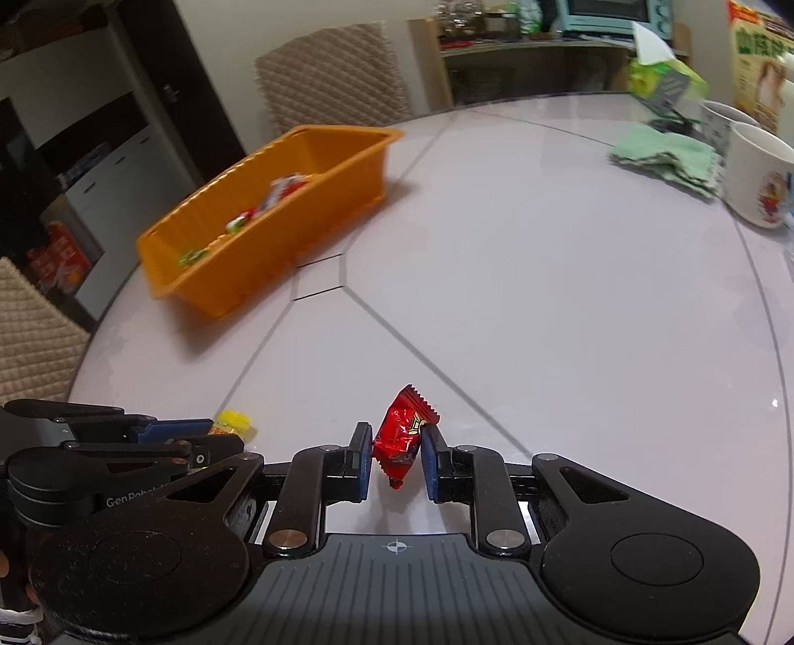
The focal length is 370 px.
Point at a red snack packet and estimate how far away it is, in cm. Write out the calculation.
Pixel: (395, 446)
Edge pixels: (382, 469), (423, 398)
Size in the image = √((423 − 382)² + (469 − 398)²) = 82 px
True size ≈ 3.3 cm
Depth = focal length × true size ÷ size in the image = 370 × 3.3 ÷ 82 = 14.9 cm
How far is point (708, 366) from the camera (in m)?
0.17
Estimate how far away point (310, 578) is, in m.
0.05
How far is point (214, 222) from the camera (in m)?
0.41
